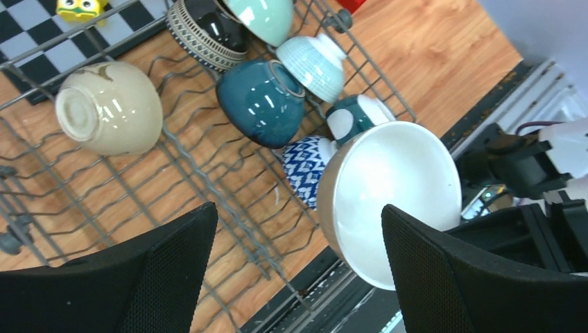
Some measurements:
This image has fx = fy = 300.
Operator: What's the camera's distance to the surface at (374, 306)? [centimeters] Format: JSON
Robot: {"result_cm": 45.3}
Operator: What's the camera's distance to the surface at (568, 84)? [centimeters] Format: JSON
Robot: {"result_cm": 60.4}
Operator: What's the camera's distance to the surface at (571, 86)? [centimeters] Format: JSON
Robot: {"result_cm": 60.4}
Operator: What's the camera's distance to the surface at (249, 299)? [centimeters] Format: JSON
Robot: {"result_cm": 41.9}
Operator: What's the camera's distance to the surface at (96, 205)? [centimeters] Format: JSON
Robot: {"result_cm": 39.2}
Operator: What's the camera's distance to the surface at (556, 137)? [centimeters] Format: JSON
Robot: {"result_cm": 35.8}
